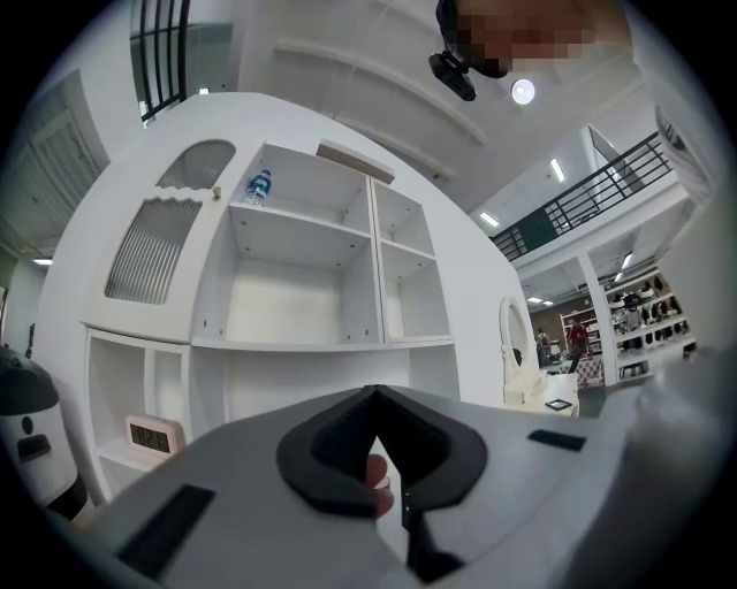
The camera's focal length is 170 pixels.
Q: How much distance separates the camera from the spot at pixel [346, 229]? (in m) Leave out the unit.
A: 0.461
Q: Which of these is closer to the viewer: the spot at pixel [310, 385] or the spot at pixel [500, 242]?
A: spot at pixel [310, 385]
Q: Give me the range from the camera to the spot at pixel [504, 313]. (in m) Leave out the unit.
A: 1.197
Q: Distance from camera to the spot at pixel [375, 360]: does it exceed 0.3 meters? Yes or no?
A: yes
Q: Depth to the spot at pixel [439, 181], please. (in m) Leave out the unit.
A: 4.336
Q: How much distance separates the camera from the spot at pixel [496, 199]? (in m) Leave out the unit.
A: 3.496
